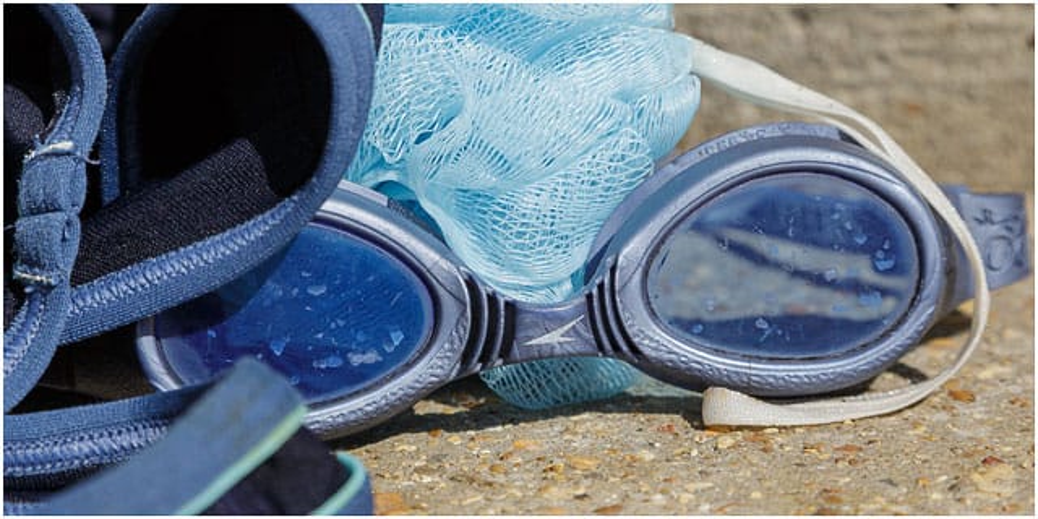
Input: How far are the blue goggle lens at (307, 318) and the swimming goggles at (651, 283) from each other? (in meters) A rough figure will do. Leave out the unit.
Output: 0.07
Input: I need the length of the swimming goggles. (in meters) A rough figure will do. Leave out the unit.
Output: 0.17
